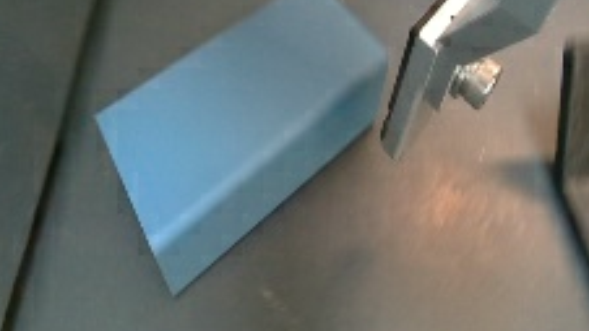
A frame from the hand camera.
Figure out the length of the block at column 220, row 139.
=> approx. 10.0 cm
